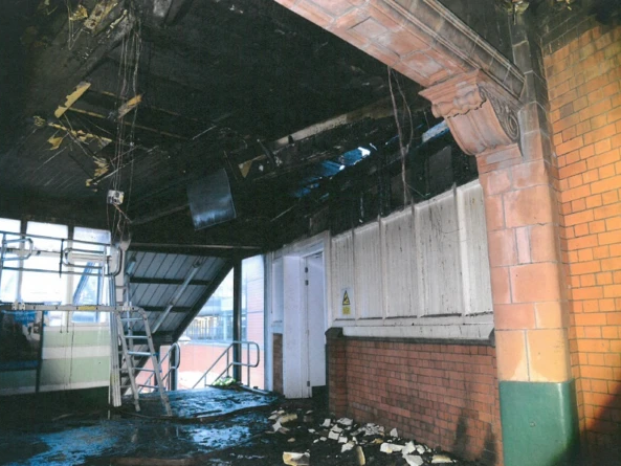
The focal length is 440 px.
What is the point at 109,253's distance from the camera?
872cm

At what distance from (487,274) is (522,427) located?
171 cm

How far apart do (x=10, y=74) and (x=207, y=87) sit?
1.75 metres

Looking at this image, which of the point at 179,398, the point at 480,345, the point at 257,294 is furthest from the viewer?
the point at 257,294

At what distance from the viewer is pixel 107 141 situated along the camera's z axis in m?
5.80

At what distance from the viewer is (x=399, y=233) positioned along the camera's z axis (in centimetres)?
591

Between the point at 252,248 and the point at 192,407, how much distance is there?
376 centimetres

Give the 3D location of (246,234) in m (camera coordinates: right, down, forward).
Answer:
(-1.38, 0.02, 9.54)

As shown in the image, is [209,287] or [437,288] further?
[209,287]

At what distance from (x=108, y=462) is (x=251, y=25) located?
4771 mm

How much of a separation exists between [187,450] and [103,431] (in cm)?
186

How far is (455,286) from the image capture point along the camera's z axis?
491 centimetres

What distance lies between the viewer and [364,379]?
21.1 feet

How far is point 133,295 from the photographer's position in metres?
11.8

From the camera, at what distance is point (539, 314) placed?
3.16 meters

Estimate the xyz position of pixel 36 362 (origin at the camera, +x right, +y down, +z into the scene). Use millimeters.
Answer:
(-4684, 2219, 7587)

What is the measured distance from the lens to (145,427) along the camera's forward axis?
646 cm

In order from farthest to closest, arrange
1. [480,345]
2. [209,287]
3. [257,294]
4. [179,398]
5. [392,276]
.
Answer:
[209,287] → [257,294] → [179,398] → [392,276] → [480,345]

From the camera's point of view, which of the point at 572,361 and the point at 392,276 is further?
the point at 392,276

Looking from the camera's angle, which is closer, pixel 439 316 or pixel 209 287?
pixel 439 316

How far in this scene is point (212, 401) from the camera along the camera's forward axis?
8423 millimetres

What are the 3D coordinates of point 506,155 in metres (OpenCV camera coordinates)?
(1.56, -0.62, 3.45)

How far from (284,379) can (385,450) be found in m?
4.03
